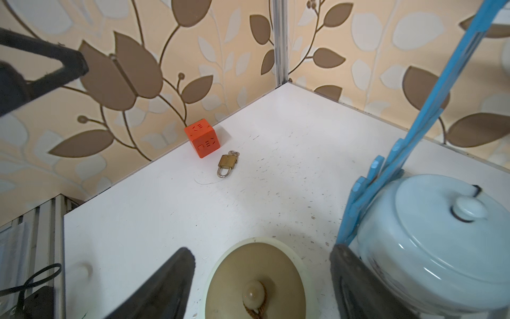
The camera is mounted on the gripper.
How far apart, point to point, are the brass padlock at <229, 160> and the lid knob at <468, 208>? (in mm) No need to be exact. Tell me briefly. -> Roughly 373 millimetres in a straight line.
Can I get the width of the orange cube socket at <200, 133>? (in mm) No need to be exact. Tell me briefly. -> roughly 61 millimetres
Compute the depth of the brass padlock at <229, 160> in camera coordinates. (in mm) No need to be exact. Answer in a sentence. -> I'd estimate 427 millimetres.
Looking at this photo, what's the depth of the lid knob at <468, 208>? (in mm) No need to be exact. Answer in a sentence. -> The lid knob at <468, 208> sits about 157 millimetres away.
